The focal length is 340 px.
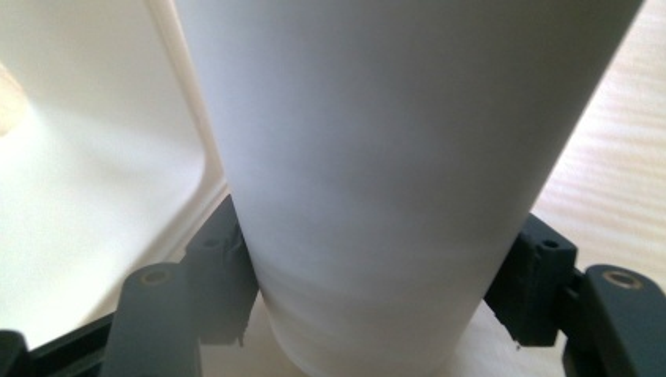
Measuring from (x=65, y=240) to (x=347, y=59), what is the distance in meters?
0.133

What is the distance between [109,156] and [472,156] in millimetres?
148

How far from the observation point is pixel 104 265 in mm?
116

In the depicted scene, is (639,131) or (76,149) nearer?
(76,149)

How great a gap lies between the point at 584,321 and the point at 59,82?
0.181 metres

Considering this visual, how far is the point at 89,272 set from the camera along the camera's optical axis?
0.377 feet

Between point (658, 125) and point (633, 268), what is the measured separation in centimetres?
14.4

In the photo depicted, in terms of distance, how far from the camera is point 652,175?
206 millimetres

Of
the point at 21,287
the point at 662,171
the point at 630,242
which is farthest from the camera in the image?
the point at 662,171

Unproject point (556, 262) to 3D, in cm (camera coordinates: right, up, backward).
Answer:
(4.5, -1.5, -6.9)

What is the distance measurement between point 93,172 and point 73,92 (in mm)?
32

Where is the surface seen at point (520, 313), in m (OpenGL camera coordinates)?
(0.041, -0.027, -0.074)

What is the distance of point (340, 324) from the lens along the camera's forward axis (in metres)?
0.071

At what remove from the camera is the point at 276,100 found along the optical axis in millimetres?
42

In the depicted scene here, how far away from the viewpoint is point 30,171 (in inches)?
5.56

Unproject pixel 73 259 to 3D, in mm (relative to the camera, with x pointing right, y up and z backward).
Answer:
(-90, -25, -118)

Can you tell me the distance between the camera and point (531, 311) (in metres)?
0.072

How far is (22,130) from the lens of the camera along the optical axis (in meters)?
0.156

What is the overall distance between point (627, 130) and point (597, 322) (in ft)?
0.819

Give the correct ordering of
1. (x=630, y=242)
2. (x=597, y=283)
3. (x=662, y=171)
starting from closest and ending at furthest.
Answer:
(x=597, y=283) → (x=630, y=242) → (x=662, y=171)

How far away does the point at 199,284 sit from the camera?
0.069m

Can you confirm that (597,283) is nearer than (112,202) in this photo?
Yes

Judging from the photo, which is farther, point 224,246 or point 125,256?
point 125,256
